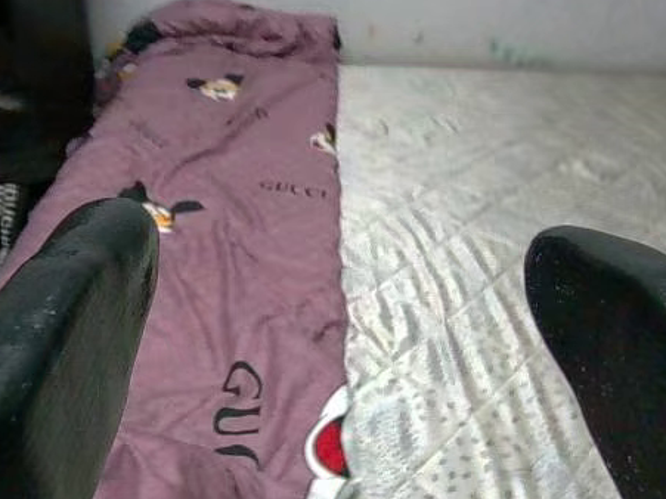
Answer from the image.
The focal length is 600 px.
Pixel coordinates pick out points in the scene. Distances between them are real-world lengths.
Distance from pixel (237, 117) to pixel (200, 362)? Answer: ~58.0 centimetres
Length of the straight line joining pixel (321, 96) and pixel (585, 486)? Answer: ~83.7 centimetres
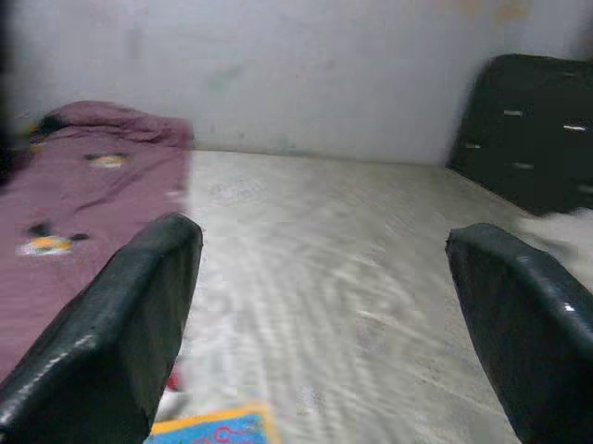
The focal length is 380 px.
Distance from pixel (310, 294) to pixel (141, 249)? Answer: ~71.3 centimetres
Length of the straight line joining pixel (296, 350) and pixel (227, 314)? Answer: ~14.0 centimetres
